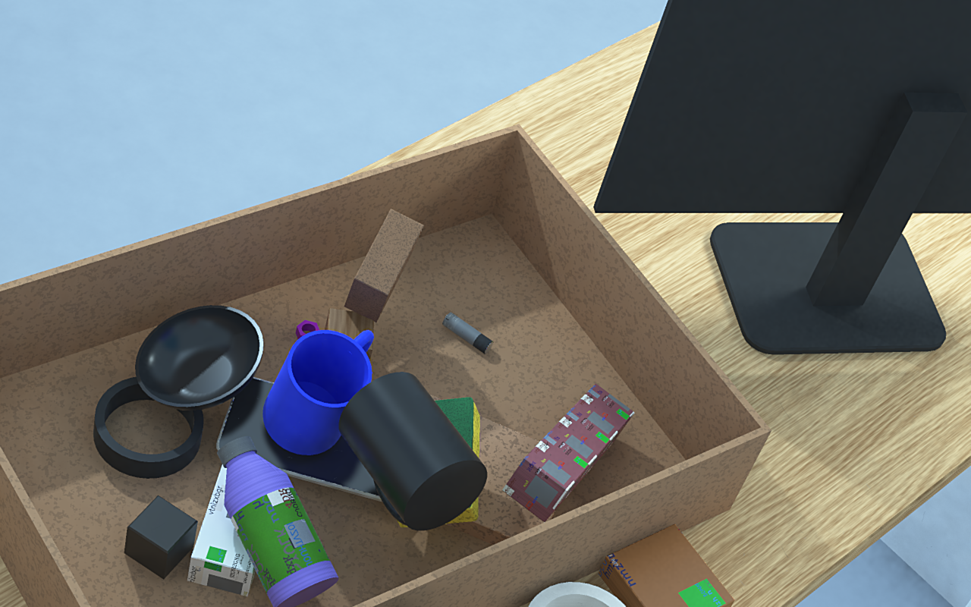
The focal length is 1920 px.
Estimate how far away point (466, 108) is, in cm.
301.5
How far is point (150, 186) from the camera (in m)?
2.767
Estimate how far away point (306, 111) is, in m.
2.935
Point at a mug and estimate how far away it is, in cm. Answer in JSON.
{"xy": [323, 379], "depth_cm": 165.3}
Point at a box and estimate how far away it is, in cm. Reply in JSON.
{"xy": [567, 452], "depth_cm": 162.1}
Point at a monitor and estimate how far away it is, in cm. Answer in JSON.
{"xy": [806, 146], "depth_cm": 176.6}
